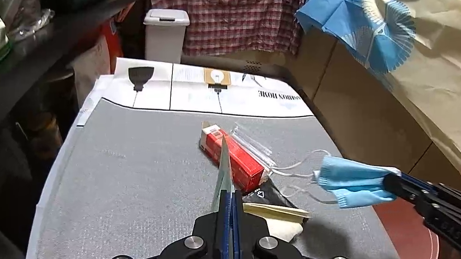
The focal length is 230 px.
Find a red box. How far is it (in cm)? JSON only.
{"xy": [249, 174], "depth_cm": 28.1}
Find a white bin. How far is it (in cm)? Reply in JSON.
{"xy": [165, 31], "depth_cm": 86.0}
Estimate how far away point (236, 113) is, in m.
0.438
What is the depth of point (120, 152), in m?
0.296
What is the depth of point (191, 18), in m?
1.022
